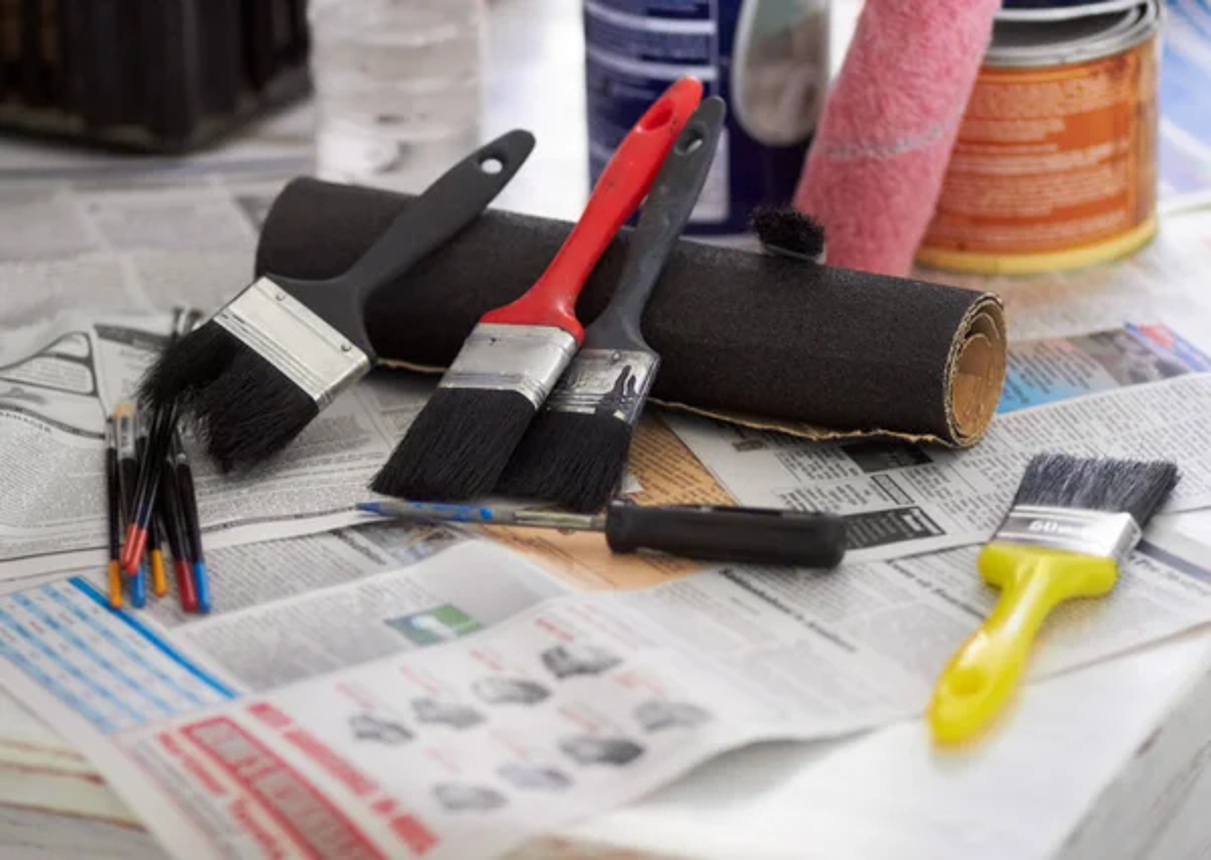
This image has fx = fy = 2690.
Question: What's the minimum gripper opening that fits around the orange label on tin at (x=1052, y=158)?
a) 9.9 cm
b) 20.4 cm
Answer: a

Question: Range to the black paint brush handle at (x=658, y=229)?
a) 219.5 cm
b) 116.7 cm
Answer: b

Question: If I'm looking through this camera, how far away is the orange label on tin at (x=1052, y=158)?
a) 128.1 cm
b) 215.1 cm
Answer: a

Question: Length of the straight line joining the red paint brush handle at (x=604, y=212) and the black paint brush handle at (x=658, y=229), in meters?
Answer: 0.025 m

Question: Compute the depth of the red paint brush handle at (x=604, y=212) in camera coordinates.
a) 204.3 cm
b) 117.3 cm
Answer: b

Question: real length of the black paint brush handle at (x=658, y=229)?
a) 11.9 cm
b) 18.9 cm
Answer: a

